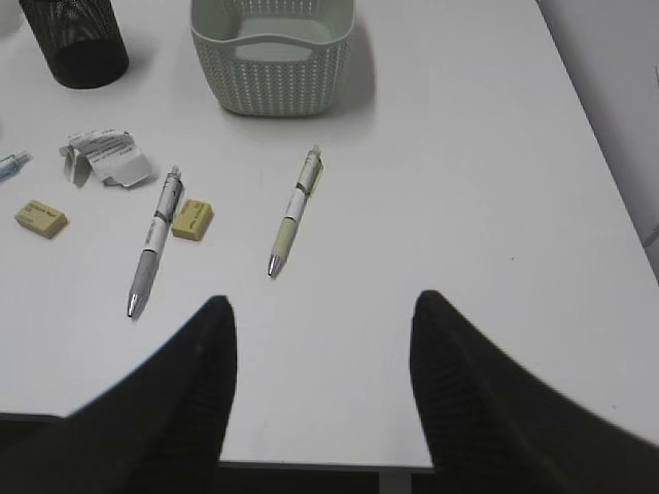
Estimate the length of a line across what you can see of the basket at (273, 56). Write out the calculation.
Real size ≈ 13.2 cm
Endpoints: (199, 58), (348, 58)
Size in the image = 348 - 199 = 149 px
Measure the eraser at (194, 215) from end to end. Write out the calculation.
Real size ≈ 3.3 cm
Endpoints: (184, 237), (201, 202)
Size in the image = √((201 - 184)² + (237 - 202)²) = 39 px
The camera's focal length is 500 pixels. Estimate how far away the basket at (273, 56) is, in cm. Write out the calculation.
Distance from the camera = focal length × real size / size in the image = 500 × 13.2 / 149 = 44.3 cm
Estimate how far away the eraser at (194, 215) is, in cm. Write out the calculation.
Distance from the camera = focal length × real size / size in the image = 500 × 3.3 / 39 = 42.3 cm
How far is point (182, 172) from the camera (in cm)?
45.1
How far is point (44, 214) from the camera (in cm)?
40.3
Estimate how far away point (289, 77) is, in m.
0.450
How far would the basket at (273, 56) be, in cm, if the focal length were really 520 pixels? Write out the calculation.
Distance from the camera = focal length × real size / size in the image = 520 × 13.2 / 149 = 46.1 cm
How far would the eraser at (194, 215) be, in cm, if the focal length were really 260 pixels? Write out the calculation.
Distance from the camera = focal length × real size / size in the image = 260 × 3.3 / 39 = 22.0 cm
